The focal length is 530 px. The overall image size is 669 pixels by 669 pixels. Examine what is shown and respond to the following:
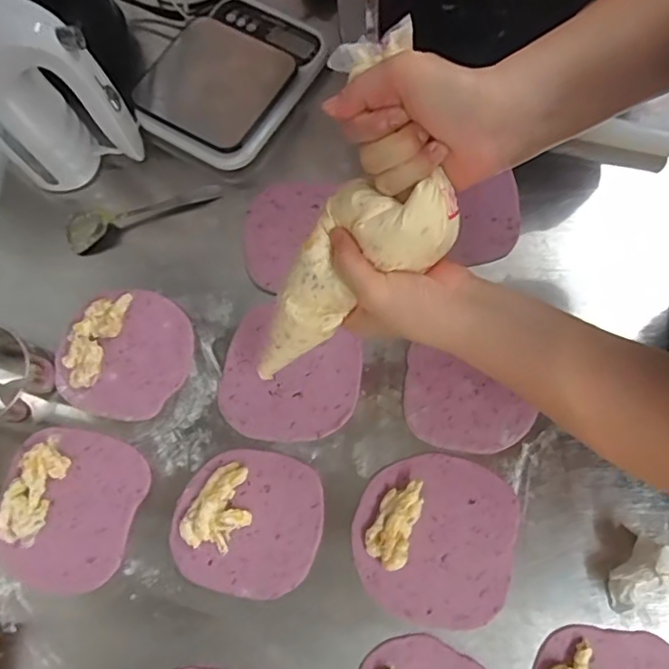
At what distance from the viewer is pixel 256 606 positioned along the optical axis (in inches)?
18.33

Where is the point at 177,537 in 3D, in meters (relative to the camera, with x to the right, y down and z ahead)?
(-0.140, 0.186, 0.484)

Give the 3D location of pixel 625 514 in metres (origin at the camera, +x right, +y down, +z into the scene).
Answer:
(0.268, 0.166, 0.444)

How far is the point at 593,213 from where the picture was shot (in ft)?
2.87

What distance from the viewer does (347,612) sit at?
0.45 meters

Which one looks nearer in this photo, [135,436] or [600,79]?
[600,79]

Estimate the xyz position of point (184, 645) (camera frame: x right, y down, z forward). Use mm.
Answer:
(-131, 276, 457)

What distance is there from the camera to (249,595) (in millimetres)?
459

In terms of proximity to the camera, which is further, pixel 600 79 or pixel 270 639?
pixel 270 639

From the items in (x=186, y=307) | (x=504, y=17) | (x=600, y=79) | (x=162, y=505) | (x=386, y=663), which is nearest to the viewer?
(x=600, y=79)

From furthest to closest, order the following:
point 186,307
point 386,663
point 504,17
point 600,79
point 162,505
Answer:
point 504,17
point 186,307
point 162,505
point 386,663
point 600,79

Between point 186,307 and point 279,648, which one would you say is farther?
point 186,307

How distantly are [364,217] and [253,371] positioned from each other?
0.24m

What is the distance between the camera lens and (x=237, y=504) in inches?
19.30

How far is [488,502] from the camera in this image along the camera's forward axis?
1.515ft

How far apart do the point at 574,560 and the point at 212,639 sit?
330 millimetres

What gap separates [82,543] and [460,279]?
1.344 feet

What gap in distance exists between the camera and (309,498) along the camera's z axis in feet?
1.59

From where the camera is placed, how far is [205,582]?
471 mm

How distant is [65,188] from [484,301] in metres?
0.49

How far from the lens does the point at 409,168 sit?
350 mm

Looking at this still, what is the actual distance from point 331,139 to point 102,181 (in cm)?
26.0

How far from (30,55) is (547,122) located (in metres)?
0.42
